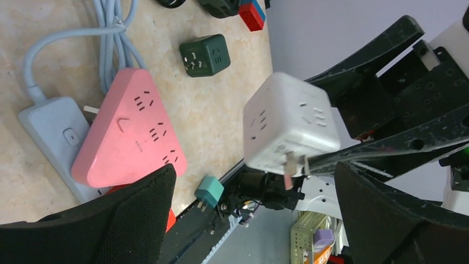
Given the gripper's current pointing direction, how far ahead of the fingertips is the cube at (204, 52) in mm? Approx. 279 mm.
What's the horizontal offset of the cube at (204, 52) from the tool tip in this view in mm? Left 82 mm.
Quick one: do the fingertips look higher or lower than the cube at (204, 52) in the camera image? Lower.
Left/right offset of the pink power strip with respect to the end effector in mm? Left 138 mm.
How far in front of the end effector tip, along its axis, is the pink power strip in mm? Approx. 95 mm.
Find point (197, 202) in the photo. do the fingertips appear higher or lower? Higher.
